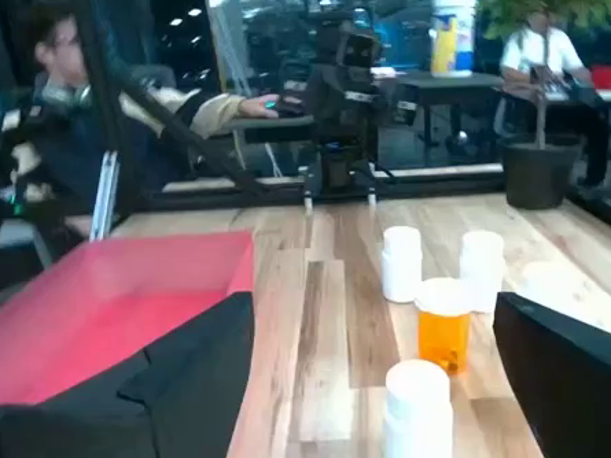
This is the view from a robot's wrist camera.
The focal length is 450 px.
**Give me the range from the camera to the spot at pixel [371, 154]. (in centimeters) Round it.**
74 cm.

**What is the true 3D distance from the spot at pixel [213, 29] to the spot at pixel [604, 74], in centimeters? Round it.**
236 cm.

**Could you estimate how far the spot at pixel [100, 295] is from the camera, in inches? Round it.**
20 in.

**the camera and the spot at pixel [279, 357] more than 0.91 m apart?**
No.

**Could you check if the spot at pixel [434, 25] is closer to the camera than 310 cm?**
Yes.

